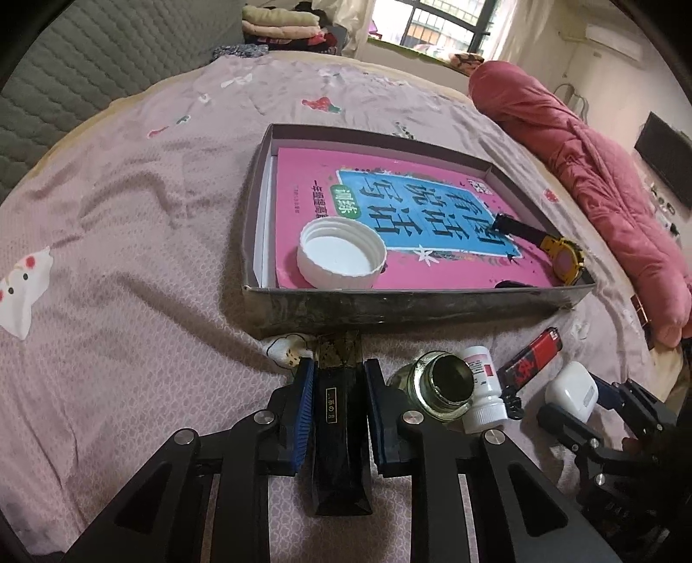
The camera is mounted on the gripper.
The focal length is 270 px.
Question: depth from camera for the spot at (200, 316)
A: 0.028 metres
B: 0.057 metres
C: 0.117 metres
Answer: C

Question: Determine the distance from the spot at (215, 314) to the spot at (306, 240).
A: 0.045 metres
B: 0.066 metres
Answer: B

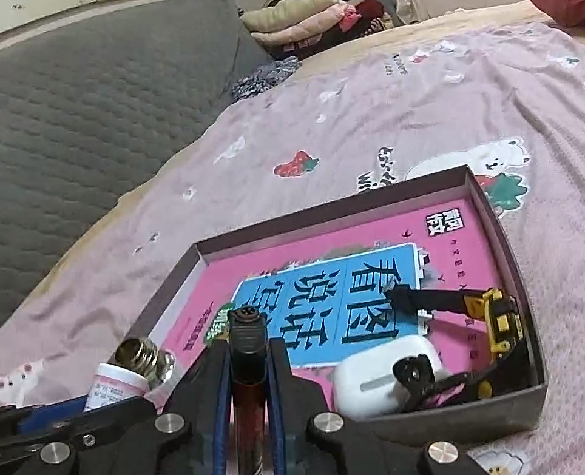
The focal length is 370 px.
Question: depth from camera for the spot at (482, 357)
A: 0.535 metres
B: 0.371 metres
C: 0.258 metres
D: 0.179 metres
Answer: D

Question: Determine the distance from the spot at (482, 357) to the spot at (59, 0).
A: 1.583 metres
B: 3.181 metres
Answer: A

